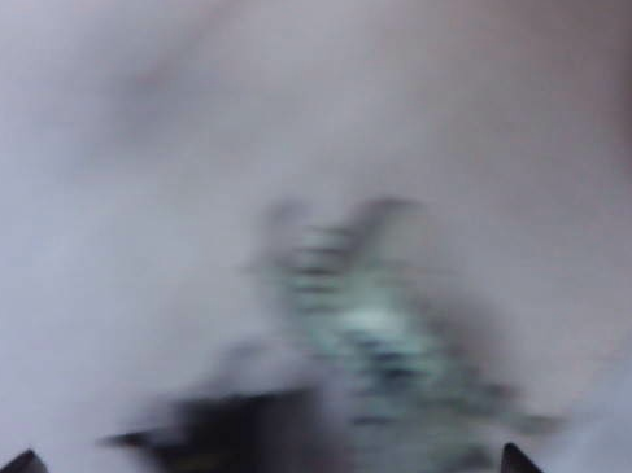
The small grey-white striped doll at column 382, row 349 is at a depth of 12.4 centimeters.
The estimated depth of the spot at pixel column 482, row 3 from the camera is 12.7 centimeters.
The spot at pixel column 493, row 412 is at a depth of 12.2 centimeters.
The 3D distance between the small grey-white striped doll at column 382, row 349 and the spot at pixel column 142, row 358 comes to 5.2 centimeters.
As the crow flies, the spot at pixel column 56, row 66 to the spot at pixel column 310, row 297 is 7.8 centimeters.
From the viewpoint of this photo, the spot at pixel column 310, row 297 is 12.7 centimeters away.
The depth of the spot at pixel column 142, row 358 is 13.0 centimeters.
